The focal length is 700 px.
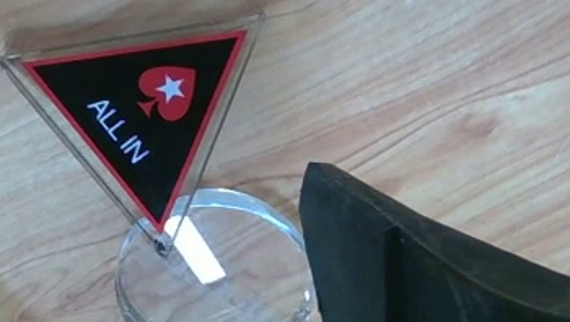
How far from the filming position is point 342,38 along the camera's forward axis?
7.31 inches

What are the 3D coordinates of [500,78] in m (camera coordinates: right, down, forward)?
(0.054, -0.022, 0.195)

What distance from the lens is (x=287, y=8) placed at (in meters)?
0.181

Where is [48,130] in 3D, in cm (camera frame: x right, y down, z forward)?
(-6.7, -0.8, 18.9)

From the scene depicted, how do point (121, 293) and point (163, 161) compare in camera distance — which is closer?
point (163, 161)

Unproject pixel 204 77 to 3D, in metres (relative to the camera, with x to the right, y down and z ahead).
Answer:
(-0.021, -0.021, 0.177)

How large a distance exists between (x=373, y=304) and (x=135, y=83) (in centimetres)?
9.1

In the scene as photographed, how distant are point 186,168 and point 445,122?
0.070 metres

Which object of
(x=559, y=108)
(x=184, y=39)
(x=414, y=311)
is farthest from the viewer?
(x=559, y=108)

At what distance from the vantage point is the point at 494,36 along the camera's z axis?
0.622ft

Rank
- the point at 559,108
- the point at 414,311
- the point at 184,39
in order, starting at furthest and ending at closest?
1. the point at 559,108
2. the point at 184,39
3. the point at 414,311

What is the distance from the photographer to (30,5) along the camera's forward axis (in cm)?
17.2

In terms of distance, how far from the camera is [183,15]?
178mm

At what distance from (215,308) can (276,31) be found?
0.275 feet

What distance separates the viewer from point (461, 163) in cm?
20.6

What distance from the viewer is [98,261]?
0.690ft

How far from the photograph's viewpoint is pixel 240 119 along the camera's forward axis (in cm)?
19.3

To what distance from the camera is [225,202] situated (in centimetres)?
20.0

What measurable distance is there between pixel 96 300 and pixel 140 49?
0.087 m

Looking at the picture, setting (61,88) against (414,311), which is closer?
(414,311)

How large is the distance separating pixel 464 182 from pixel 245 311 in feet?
0.234

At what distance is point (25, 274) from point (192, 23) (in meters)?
0.096

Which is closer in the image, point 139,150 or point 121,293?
point 139,150
